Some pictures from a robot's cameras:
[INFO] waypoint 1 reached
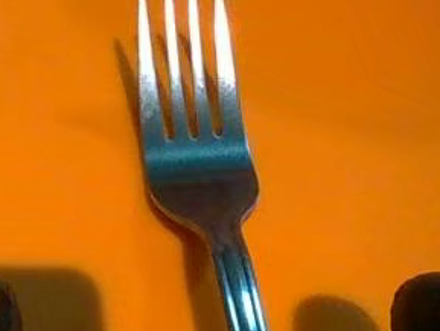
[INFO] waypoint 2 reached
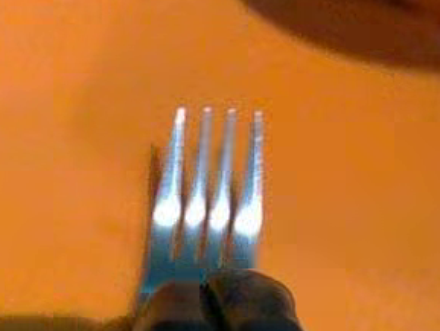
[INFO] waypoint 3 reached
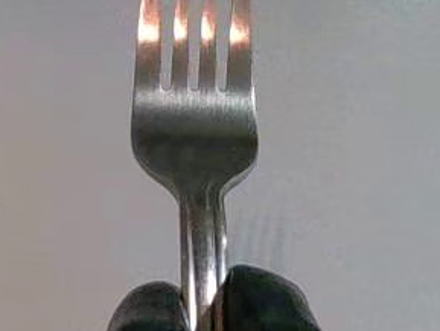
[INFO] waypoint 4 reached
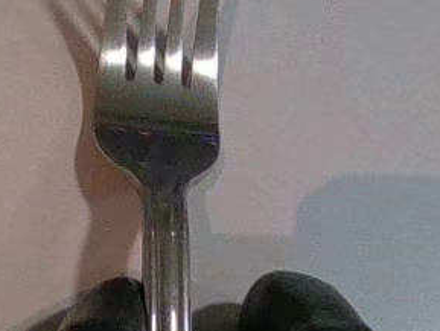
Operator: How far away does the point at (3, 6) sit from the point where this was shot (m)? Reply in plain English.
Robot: The point at (3, 6) has a depth from the camera of 0.13 m.
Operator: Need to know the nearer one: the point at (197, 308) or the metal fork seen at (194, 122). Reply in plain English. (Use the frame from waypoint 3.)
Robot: In the comparison between the point at (197, 308) and the metal fork seen at (194, 122), the closer to the camera is the point at (197, 308).
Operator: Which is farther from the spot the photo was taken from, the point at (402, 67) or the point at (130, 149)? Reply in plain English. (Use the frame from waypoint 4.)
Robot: As for the point at (402, 67) and the point at (130, 149), the farther away is the point at (402, 67).
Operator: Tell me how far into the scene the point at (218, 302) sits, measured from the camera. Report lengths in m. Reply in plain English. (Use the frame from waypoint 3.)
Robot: The point at (218, 302) lies at roughly 0.09 m from the camera.
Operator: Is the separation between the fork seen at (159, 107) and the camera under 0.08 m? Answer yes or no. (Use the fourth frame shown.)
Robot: no
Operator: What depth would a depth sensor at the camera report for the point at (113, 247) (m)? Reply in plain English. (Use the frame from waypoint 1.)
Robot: The range from the camera to the point at (113, 247) is 0.13 m.
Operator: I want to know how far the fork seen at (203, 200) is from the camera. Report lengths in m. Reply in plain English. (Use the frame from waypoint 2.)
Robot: Seen from the camera, the fork seen at (203, 200) lies at a depth of 0.14 m.
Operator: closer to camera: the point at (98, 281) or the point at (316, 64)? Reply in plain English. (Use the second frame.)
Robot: Between the point at (316, 64) and the point at (98, 281), the nearer to the camera turns out to be the point at (98, 281).
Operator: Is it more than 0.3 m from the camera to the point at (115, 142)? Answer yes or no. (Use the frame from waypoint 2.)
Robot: no
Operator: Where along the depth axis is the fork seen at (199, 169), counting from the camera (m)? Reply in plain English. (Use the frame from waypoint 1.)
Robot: The camera is separated from the fork seen at (199, 169) by 0.14 m.
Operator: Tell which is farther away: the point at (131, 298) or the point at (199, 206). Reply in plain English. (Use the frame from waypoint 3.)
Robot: Of the point at (131, 298) and the point at (199, 206), the more remote from the camera is the point at (199, 206).
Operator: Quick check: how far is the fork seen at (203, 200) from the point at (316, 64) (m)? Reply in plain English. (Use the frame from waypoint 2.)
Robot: The point at (316, 64) lies at a distance from the fork seen at (203, 200) of about 0.06 m.
